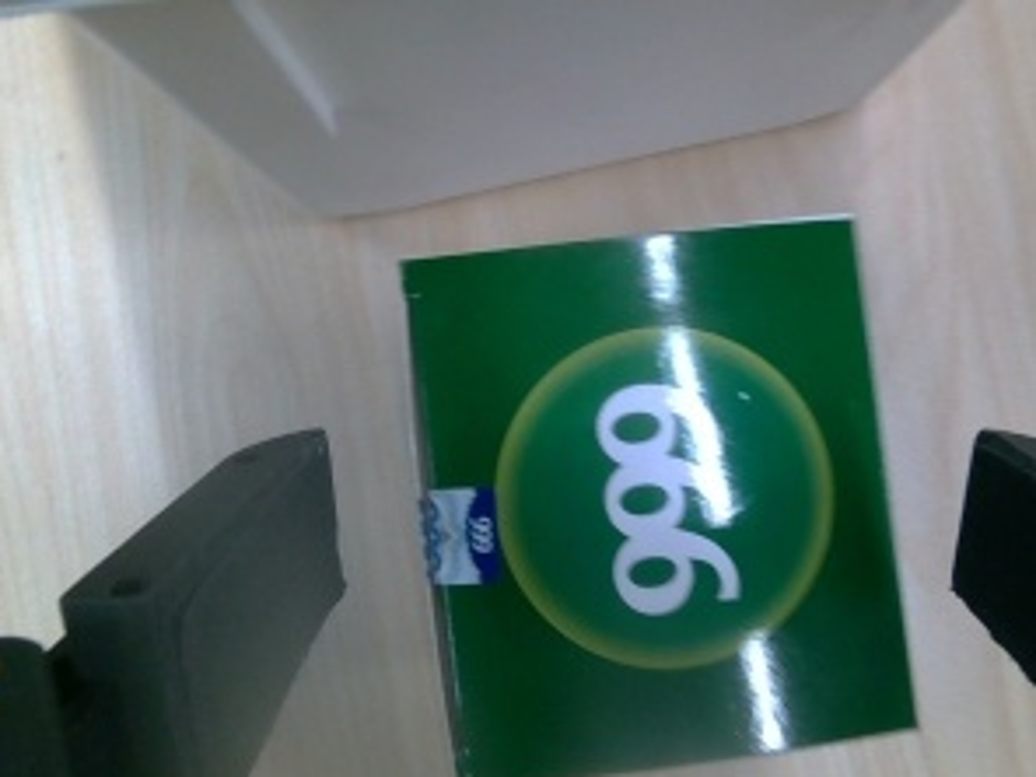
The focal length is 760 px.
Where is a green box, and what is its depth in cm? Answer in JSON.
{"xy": [659, 558], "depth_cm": 12.1}
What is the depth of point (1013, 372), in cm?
19.9
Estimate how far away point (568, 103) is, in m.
0.15
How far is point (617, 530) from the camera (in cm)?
12.1
